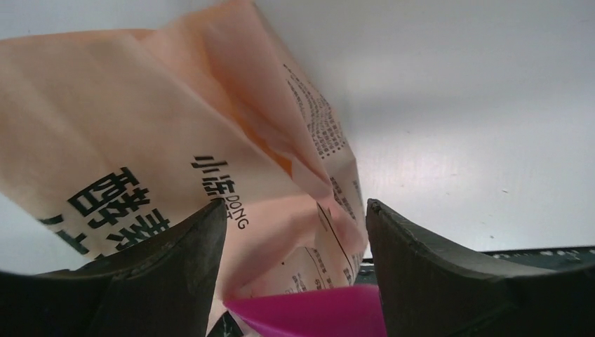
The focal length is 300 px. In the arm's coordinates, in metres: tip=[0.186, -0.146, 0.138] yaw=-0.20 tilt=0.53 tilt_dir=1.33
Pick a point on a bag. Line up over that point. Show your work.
Bag: pixel (230, 140)
Spot straight below the gripper: (295, 176)
Gap right in the image ≈ -0.034 m
Gap up in the image ≈ 0.028 m
Image right, in the arm's axes = (cos(yaw), sin(yaw)) = (cos(-0.20), sin(-0.20)) = (0.980, -0.199)
Image up, in the arm's axes = (-sin(yaw), cos(yaw)) = (0.199, 0.980)
Move = gap right × image right + gap up × image up = -0.034 × (0.980, -0.199) + 0.028 × (0.199, 0.980) = (-0.028, 0.034) m
Target = tip + move = (0.186, -0.146) + (-0.028, 0.034) = (0.158, -0.112) m
Distance to move = √((-0.028)² + 0.034²) = 0.044 m
Lined up already (within 0.02 m)? 0.044 ≥ 0.02, so no
